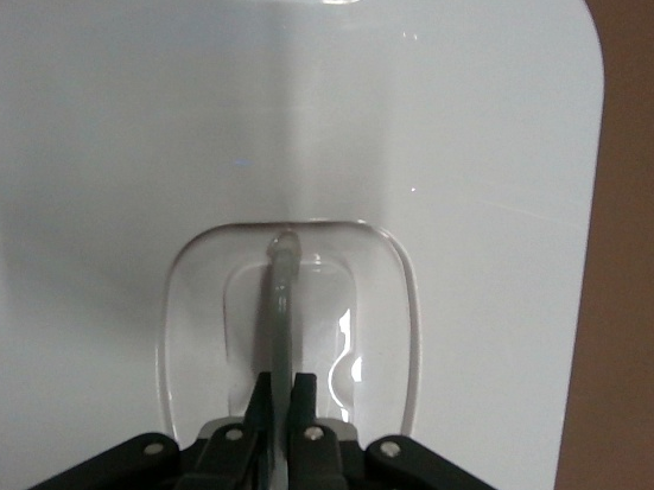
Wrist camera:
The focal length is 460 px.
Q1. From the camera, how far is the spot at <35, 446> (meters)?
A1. Approximately 0.197 meters.

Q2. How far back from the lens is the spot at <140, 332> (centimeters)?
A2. Approximately 19.1 centimeters.

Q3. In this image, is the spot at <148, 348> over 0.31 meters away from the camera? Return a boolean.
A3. False

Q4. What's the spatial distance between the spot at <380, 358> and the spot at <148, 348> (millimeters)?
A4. Approximately 101 millimeters.

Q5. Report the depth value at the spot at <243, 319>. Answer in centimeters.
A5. Approximately 19.2 centimeters.

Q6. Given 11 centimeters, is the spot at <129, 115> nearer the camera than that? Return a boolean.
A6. False

